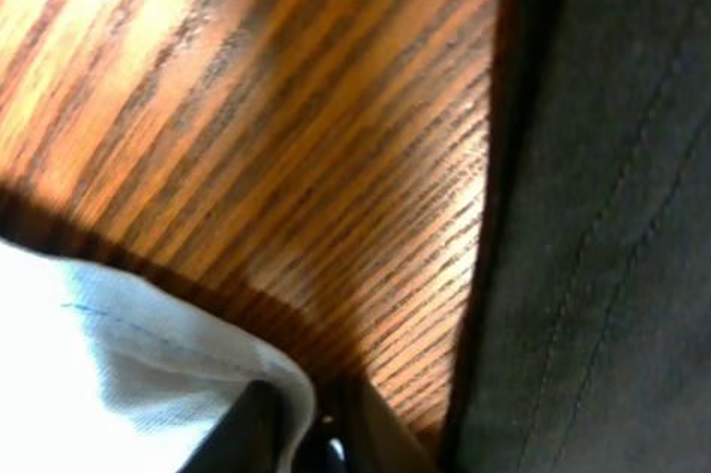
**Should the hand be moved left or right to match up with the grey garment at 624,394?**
The grey garment at 624,394? right.

